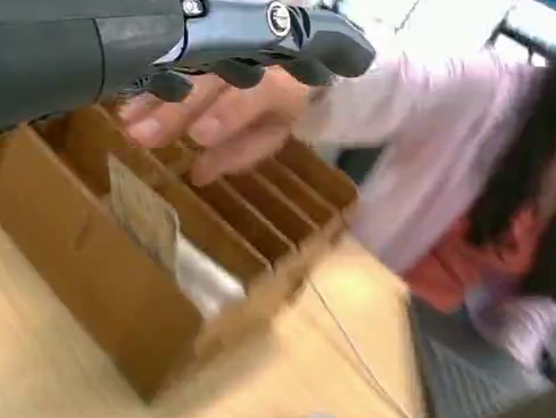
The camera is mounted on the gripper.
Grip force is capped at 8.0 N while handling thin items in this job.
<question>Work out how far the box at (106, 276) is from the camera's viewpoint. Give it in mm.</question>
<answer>291 mm.</answer>
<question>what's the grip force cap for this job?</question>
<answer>The grip force cap is 8.0 N.</answer>
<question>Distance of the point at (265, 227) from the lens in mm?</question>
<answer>The depth is 349 mm.</answer>
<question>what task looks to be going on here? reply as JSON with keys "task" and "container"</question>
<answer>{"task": "placing or sorting thin flat items into slots", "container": "brown divided box"}</answer>
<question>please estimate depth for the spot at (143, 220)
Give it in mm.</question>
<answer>Approximately 258 mm.</answer>
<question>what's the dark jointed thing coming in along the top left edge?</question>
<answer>It's part of the robot's own gripper, with black and grey finger segments.</answer>
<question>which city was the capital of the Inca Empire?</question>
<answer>Cusco</answer>
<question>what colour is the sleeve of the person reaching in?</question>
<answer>pale pink</answer>
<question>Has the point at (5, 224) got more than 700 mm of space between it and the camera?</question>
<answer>no</answer>
